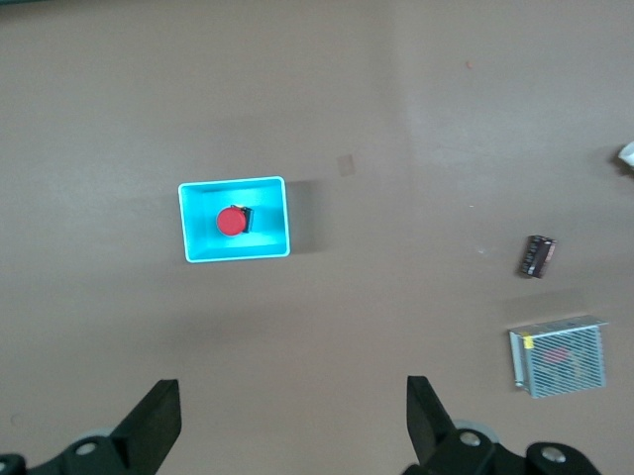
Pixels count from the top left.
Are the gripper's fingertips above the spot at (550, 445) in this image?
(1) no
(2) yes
(2) yes
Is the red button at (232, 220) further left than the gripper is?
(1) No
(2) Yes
(2) Yes
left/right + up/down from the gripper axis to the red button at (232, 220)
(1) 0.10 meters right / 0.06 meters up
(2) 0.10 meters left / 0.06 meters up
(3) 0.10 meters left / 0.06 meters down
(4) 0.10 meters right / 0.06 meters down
(2) 0.10 meters left / 0.06 meters up
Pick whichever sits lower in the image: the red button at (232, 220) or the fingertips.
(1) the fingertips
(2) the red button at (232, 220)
(1) the fingertips
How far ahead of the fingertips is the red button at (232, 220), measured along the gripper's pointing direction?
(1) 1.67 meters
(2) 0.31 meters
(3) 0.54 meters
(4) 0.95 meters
(2) 0.31 meters
